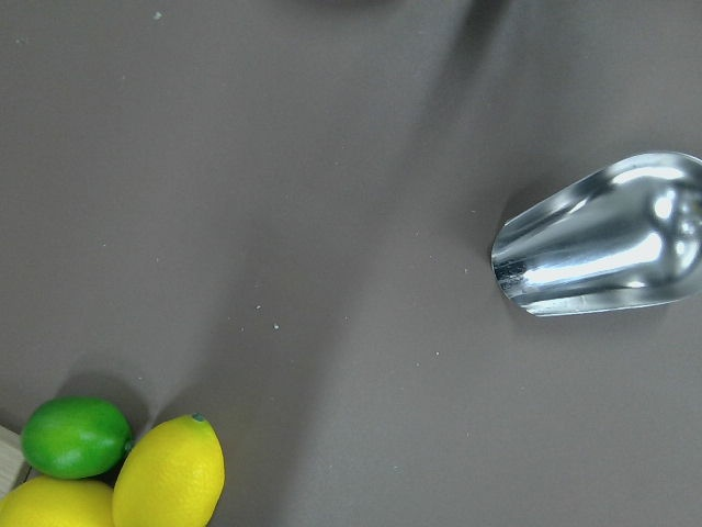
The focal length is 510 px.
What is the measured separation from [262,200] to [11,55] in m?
0.22

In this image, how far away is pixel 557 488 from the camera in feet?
1.17

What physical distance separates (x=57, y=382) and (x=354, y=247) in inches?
9.49

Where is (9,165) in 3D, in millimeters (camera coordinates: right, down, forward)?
(-258, -73, 380)

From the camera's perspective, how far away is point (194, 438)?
33.0cm

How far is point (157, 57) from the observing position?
14.82 inches

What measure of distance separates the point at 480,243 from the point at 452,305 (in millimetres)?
49

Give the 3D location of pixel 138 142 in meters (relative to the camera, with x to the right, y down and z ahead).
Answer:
(-0.158, -0.089, 0.376)

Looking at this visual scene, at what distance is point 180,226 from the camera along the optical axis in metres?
0.37

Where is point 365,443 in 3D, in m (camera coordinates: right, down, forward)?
(0.010, 0.130, 0.364)

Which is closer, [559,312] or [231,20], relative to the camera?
[559,312]

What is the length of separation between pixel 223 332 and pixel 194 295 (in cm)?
3.4

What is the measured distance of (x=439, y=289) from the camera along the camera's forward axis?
14.33 inches

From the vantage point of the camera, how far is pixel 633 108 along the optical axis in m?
0.36

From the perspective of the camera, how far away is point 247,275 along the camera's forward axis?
37.0cm

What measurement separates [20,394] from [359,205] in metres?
0.29

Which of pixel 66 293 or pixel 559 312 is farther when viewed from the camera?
pixel 66 293

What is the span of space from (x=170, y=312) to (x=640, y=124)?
0.36 metres

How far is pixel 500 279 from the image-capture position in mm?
359

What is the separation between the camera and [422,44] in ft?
1.21
